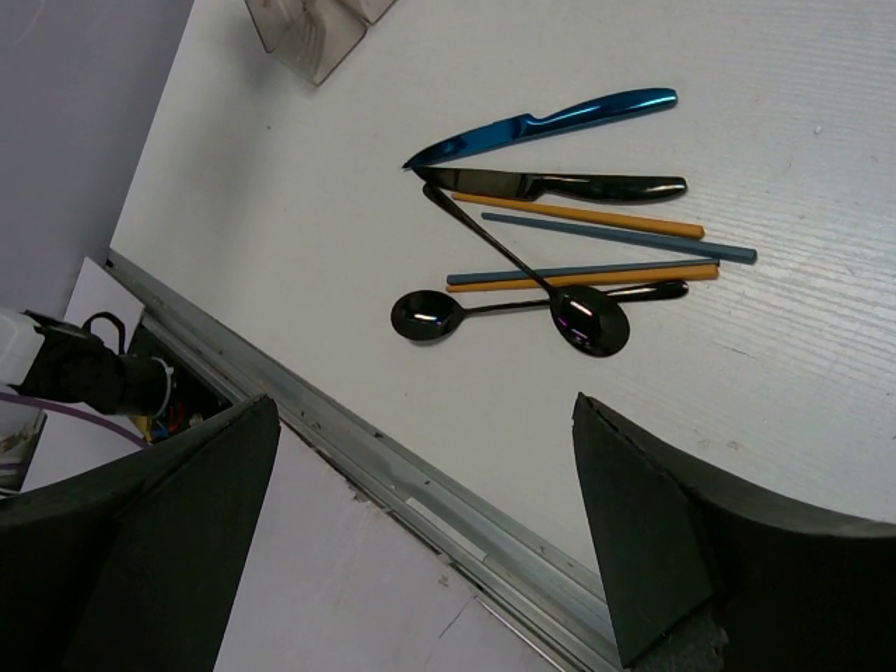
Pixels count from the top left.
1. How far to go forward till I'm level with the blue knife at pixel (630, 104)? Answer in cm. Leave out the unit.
26.8
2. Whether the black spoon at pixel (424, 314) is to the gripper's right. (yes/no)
No.
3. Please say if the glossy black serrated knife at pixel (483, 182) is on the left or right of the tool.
right
